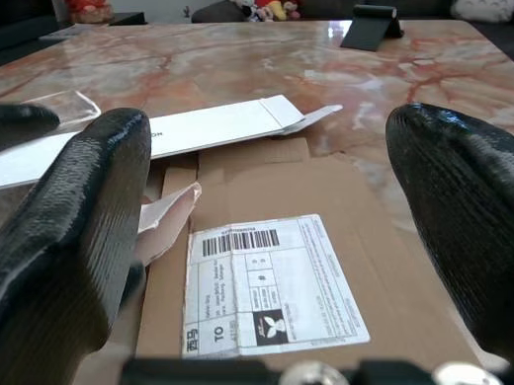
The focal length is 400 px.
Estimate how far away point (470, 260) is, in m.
0.069
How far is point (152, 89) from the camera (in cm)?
57.3
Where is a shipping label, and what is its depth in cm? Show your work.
Location: (273, 282)
Edge pixels: (185, 296), (345, 278)
Size in pixels = √((345 − 185)² + (296 − 278)²) = 161 px
Actual size ≈ 9.1 cm
Distance from the camera = focal length × actual size / size in pixels = 400 × 9.1 / 161 = 22.6 cm
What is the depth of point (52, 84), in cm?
63.7
